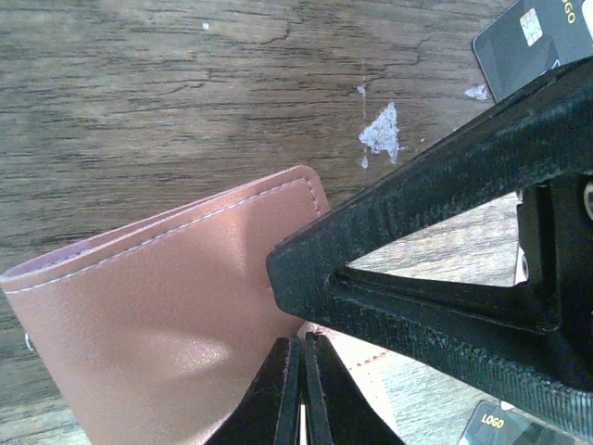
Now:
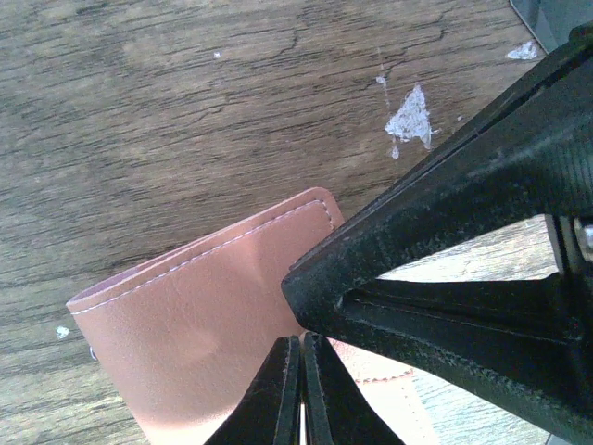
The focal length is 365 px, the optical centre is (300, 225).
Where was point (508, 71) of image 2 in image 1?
[465, 106]
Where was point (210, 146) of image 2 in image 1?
[183, 123]
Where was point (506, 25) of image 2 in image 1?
[467, 65]
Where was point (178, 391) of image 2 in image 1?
[115, 396]
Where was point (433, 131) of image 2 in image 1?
[400, 147]
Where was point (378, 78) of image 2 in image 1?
[359, 87]
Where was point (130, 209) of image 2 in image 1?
[75, 178]
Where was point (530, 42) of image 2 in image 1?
[483, 85]
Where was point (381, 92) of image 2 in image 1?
[360, 101]
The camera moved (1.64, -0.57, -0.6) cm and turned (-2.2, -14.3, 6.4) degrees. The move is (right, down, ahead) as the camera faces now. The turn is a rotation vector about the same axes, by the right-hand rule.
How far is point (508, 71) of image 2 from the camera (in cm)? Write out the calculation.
Same point in image 1: (465, 106)
Lens distortion: small
Without the rotation = (465, 106) rotated by (2.2, 14.3, -6.4) degrees = (576, 43)
Shift in x = 576 − 508 = 68 px
Pixels from centre = 576 − 300 = 276 px
Depth = (focal length × move right − pixels from centre × move ahead) / shift = (365 × 1.64 − 276 × (-0.6)) / 68 = (598.6 − (-165.6)) / 68 = 764.2 / 68 = 11.2 cm
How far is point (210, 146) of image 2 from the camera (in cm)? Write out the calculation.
Same point in image 1: (183, 123)
Lens distortion: small
Without the rotation = (183, 123) rotated by (2.2, 14.3, -6.4) degrees = (266, 121)
Shift in x = 266 − 210 = 56 px
Pixels from centre = 266 − 300 = -34 px
Depth = (focal length × move right − pixels from centre × move ahead) / shift = (365 × 1.64 − (-34) × (-0.6)) / 56 = (598.6 − 20.4) / 56 = 578.2 / 56 = 10.3 cm
